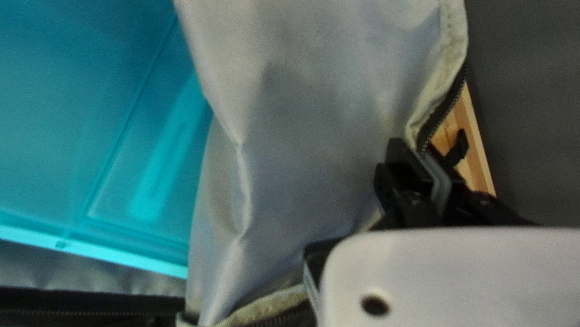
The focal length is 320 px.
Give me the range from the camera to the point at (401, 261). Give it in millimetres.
about 73 mm
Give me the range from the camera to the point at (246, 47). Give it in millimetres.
about 122 mm
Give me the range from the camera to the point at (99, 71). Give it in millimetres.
about 153 mm
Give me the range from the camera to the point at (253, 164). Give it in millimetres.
about 120 mm
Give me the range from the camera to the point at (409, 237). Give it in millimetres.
about 79 mm
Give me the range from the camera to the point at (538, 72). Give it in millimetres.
about 521 mm
